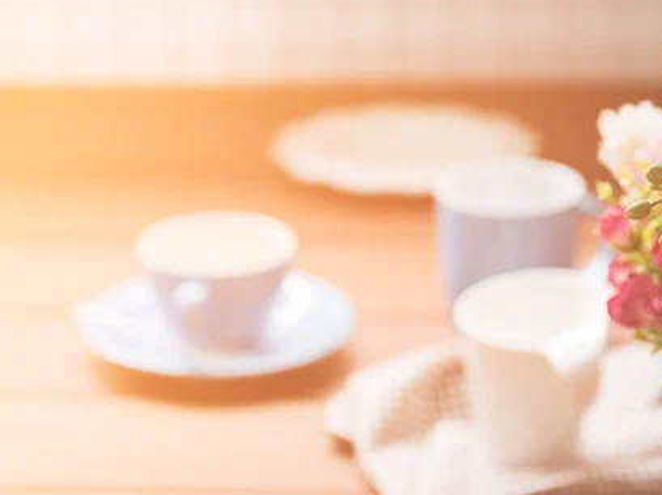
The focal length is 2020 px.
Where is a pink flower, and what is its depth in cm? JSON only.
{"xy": [651, 141], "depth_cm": 89.1}
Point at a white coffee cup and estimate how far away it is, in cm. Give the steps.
Position in the image: (531, 359)
Opposite edges: (521, 465), (541, 269)
Apparent size = √((541 − 521)² + (465 − 269)²) = 197 px
Actual size ≈ 9.6 cm
Distance = focal length × actual size ÷ apparent size = 2020 × 9.6 ÷ 197 = 98.4 cm
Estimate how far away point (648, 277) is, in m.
0.889
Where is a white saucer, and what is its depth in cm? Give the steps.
Position in the image: (165, 353)
Opposite edges: (84, 334), (353, 327)
Apparent size = √((353 − 84)² + (334 − 327)²) = 269 px
Actual size ≈ 15.3 cm
Distance = focal length × actual size ÷ apparent size = 2020 × 15.3 ÷ 269 = 114.9 cm
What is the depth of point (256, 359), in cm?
111.9
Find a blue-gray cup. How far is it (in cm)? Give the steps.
Position in the image: (505, 217)
Opposite edges: (439, 240), (586, 191)
Apparent size = √((586 − 439)² + (240 − 191)²) = 155 px
Actual size ≈ 9.0 cm
Distance = focal length × actual size ÷ apparent size = 2020 × 9.0 ÷ 155 = 117.3 cm
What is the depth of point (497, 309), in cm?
102.9
